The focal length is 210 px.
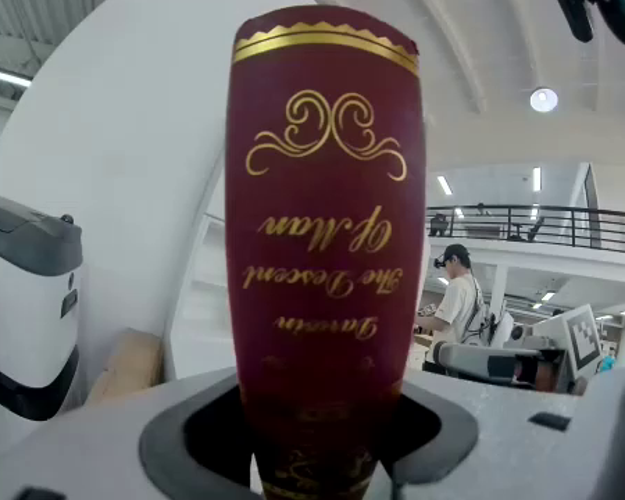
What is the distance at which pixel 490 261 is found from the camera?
387.8 cm

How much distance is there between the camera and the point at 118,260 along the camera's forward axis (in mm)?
695

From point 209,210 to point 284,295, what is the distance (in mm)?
805

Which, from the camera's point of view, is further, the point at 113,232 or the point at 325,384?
the point at 113,232

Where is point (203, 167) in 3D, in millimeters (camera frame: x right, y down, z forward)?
(-517, -403, 906)

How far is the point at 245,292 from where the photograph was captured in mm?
63

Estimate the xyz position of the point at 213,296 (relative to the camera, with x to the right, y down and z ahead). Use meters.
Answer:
(-0.510, 0.235, 0.993)

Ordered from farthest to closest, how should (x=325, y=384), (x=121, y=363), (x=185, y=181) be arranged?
(x=185, y=181) > (x=121, y=363) > (x=325, y=384)

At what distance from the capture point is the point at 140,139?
72.2cm

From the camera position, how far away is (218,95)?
35.99 inches

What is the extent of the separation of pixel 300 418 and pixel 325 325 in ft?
0.135

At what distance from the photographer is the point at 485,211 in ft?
14.375

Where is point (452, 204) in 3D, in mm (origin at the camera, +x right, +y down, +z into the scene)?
(3653, -1224, 4933)

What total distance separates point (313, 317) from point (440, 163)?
6.085m

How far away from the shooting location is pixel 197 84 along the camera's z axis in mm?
843

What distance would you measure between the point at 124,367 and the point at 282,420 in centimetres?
82.6

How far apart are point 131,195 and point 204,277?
49.7 centimetres

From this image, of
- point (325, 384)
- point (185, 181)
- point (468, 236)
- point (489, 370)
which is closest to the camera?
point (325, 384)

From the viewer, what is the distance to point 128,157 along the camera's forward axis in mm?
697

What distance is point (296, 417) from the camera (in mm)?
64

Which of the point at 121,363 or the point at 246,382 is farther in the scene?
the point at 121,363

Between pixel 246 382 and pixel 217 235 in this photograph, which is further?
pixel 217 235

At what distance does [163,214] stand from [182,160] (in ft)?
0.884
